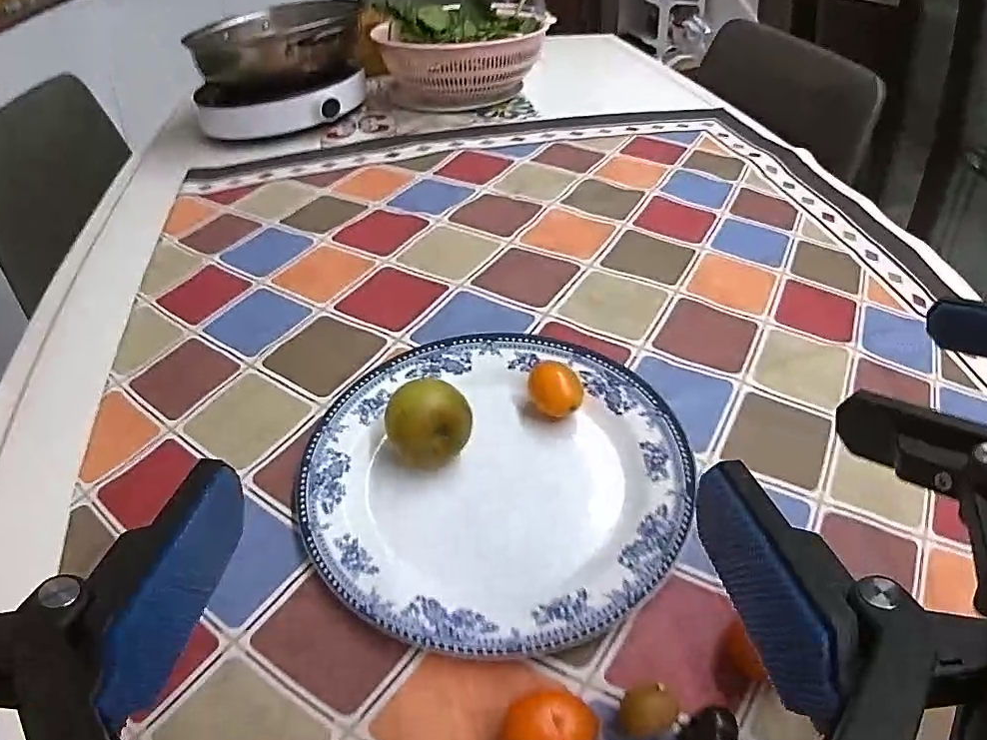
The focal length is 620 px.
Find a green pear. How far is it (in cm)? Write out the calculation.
Position in the image: (428, 422)
Endpoints: (428, 376), (428, 470)
Size in the image = 470 - 376 = 94 px
Real size: about 5.2 cm
Distance from the camera = focal length * real size / size in the image = 620 * 5.2 / 94 = 34.3 cm
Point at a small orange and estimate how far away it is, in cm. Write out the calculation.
Position in the image: (554, 387)
Endpoints: (531, 369), (574, 411)
Size in the image = sqrt((574 - 531)^2 + (411 - 369)^2) = 60 px
Real size: about 3.6 cm
Distance from the camera = focal length * real size / size in the image = 620 * 3.6 / 60 = 37.2 cm
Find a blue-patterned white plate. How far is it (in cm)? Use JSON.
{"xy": [507, 580], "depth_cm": 28.0}
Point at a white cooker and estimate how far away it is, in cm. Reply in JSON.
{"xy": [277, 112], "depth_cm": 72.7}
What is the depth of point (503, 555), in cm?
29.3
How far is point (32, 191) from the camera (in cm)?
69.6
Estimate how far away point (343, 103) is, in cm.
77.3
